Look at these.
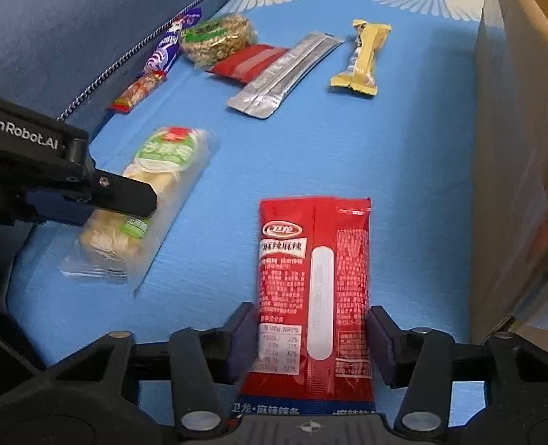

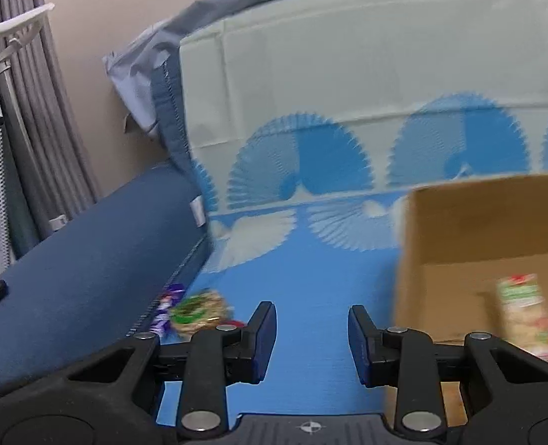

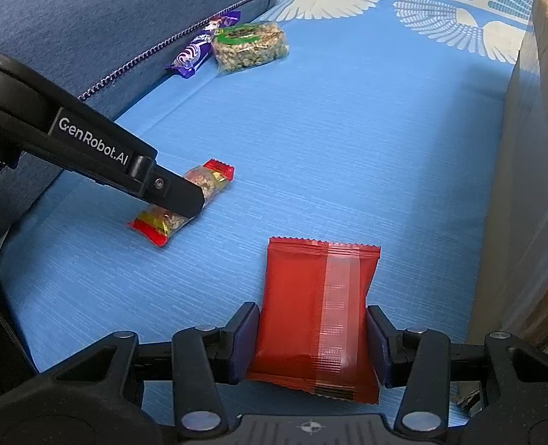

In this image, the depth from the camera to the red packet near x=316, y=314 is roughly 14.3 centimeters.
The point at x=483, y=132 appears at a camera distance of 28.6 centimeters.
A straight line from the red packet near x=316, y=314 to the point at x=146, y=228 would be 11.7 centimeters long.
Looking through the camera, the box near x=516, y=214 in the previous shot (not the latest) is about 36.1 centimeters away.
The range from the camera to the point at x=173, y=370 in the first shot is 7.5 centimeters.
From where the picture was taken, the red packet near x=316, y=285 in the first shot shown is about 15.2 centimeters away.
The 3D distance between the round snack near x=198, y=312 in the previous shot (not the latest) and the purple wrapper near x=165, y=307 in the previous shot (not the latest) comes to 6.2 centimeters.
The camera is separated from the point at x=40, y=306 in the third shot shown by 19.4 centimeters.
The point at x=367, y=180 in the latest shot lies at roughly 24.9 centimeters from the camera.
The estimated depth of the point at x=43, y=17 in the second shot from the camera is 60.5 centimeters.
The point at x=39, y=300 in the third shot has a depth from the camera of 19.7 centimeters.
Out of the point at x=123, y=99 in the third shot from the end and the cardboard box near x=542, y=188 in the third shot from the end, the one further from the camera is the point at x=123, y=99 in the third shot from the end.
